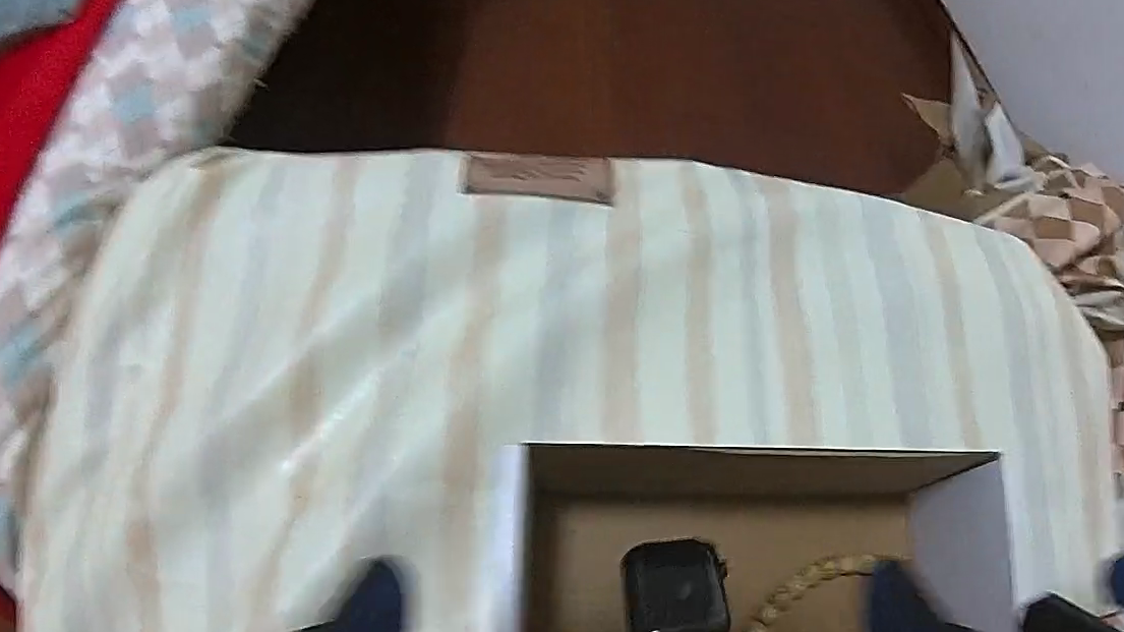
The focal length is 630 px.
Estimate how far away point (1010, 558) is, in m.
0.190
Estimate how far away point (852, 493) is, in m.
0.252
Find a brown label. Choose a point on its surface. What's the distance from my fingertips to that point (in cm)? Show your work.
Where the fingertips would meet: pixel (631, 551), depth ≈ 13.1 cm
Brown label: pixel (488, 173), depth ≈ 28.9 cm
Forward = object depth − fingertip depth = 28.9 − 13.1 = 15.8 cm
Right of the fingertips ≈ -7.1 cm
Down from the fingertips ≈ -14.1 cm
Straight-line distance = √(forward² + right² + down²) = √(15.8² + (-7.1)² + (-14.1)²) = 22.3 cm
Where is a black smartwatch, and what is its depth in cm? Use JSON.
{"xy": [669, 581], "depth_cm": 19.9}
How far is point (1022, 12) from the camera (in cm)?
83.2
